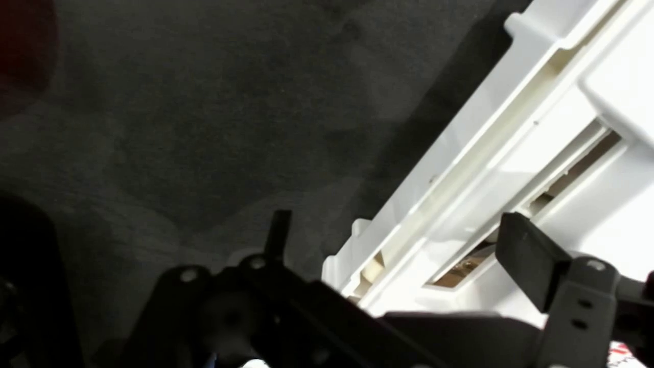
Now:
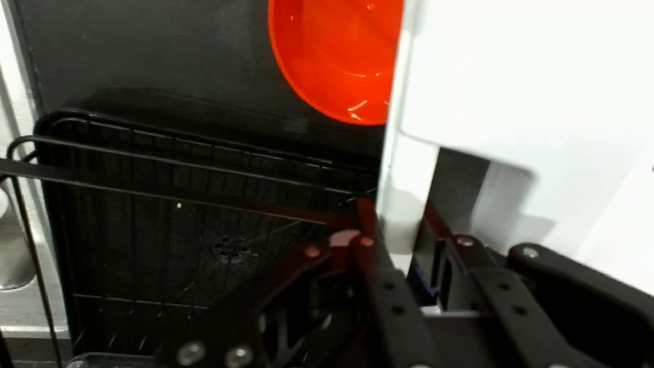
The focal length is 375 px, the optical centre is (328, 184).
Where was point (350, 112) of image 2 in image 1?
out of view
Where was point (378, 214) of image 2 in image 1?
moved
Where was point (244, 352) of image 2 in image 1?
on the gripper
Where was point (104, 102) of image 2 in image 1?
out of view
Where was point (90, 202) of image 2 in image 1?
out of view
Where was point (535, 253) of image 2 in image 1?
on the gripper
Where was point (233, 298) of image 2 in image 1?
on the gripper
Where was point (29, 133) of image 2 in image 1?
out of view
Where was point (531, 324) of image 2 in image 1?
on the gripper
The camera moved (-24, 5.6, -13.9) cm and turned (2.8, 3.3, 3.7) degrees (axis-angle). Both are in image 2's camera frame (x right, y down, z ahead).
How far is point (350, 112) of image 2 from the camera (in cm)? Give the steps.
In image 1: out of view, so can't triangulate
Depth: about 28.4 cm
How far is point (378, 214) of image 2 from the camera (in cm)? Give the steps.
In image 1: it moved, so can't triangulate
Depth: about 15.3 cm
